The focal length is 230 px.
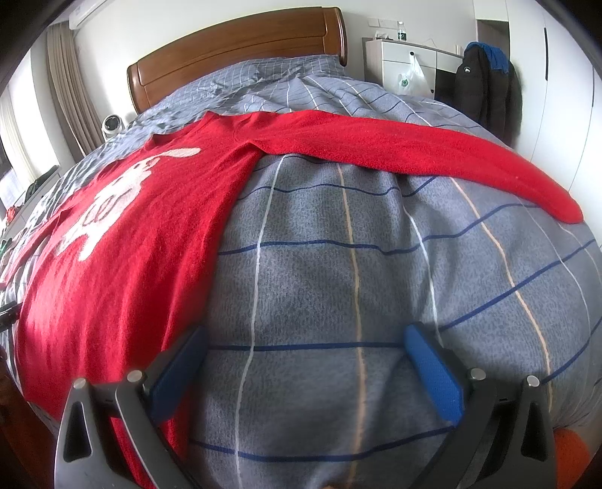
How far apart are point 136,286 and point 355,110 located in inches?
13.09

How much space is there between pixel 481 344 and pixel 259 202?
0.145 metres

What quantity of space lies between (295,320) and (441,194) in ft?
0.425

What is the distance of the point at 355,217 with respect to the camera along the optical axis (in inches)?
5.08

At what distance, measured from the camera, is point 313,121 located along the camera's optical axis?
0.246 metres

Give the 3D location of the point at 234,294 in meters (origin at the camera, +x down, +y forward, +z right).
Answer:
(0.017, 0.105, -0.032)

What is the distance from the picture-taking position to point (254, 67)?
3.246 feet

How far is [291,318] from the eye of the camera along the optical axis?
95 mm

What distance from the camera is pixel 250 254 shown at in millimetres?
116

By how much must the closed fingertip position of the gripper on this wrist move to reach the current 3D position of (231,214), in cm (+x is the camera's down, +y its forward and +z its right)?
(-6.3, 1.0, -4.7)

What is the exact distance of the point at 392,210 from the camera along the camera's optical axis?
135mm

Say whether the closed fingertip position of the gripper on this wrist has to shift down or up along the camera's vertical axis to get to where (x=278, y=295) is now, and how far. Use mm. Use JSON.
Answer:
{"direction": "up", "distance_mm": 20}

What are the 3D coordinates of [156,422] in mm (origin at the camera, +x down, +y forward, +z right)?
(53, 48, -47)

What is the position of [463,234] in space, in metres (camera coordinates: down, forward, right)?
(-0.014, 0.115, 0.096)

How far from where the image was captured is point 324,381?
0.254 feet

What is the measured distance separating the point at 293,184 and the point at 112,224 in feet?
0.550

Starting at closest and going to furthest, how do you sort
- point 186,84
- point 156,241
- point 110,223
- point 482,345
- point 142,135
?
1. point 482,345
2. point 156,241
3. point 110,223
4. point 142,135
5. point 186,84

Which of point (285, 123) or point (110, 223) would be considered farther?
point (285, 123)

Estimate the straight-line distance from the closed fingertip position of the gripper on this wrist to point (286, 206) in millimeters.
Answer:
68

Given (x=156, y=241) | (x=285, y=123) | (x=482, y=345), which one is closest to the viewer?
(x=482, y=345)

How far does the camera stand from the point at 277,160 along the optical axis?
0.191 metres

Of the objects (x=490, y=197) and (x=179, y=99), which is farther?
(x=179, y=99)

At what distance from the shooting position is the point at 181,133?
1.106 ft

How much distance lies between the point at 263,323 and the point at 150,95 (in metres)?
2.176

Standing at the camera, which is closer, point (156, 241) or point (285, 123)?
point (156, 241)

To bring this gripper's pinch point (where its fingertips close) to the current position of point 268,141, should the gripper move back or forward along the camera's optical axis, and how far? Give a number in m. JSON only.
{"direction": "forward", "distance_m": 0.077}

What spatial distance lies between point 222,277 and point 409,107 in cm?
31.8
